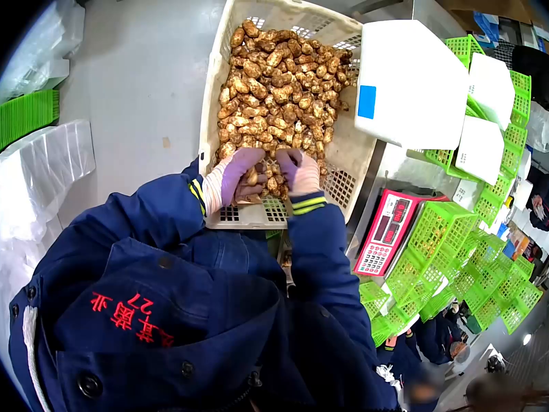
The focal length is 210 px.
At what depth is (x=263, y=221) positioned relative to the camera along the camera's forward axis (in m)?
0.462

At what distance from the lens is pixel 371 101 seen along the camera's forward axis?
30.1 centimetres

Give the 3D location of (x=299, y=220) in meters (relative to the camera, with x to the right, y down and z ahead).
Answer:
(0.046, 0.026, 0.381)

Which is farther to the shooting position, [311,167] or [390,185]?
[390,185]

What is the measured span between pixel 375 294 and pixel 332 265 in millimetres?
507

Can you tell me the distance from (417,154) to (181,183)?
604mm

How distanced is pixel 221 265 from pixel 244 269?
0.043 m

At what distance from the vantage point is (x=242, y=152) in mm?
394

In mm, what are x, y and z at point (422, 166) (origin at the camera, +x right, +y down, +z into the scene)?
(456, -132, 531)

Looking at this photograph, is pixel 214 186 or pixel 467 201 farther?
pixel 467 201

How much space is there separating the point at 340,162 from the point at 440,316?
1.744 metres

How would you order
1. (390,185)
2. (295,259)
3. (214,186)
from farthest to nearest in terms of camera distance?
(390,185)
(295,259)
(214,186)

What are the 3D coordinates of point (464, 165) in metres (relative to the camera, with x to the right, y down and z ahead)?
(0.548, -0.132, 0.421)

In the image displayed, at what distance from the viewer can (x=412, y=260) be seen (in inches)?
19.17

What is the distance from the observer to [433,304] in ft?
3.737

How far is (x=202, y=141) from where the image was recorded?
342 millimetres

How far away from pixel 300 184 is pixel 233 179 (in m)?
0.124

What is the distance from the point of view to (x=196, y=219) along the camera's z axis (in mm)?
311

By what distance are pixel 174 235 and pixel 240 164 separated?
6.30 inches

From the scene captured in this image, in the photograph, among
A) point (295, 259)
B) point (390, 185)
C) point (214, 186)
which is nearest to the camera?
point (214, 186)

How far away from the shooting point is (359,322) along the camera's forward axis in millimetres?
289

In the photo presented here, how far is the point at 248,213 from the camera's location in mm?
475
